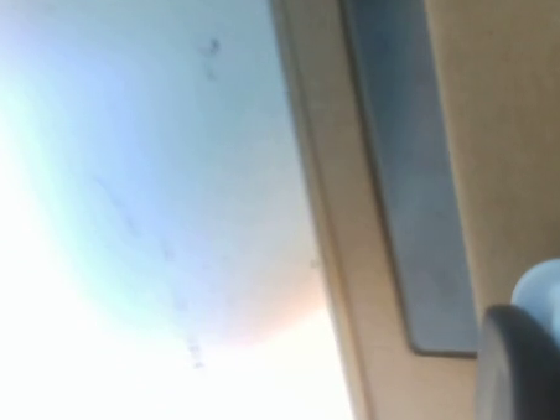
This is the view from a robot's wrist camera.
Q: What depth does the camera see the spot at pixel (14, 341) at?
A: approximately 198 millimeters
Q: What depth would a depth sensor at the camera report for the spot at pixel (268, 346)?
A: approximately 287 millimeters
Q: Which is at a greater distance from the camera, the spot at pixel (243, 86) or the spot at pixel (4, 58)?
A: the spot at pixel (243, 86)
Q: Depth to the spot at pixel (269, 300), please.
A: approximately 290 millimeters
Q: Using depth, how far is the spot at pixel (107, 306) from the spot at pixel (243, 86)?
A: approximately 105 millimeters
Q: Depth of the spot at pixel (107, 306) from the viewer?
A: approximately 224 millimeters
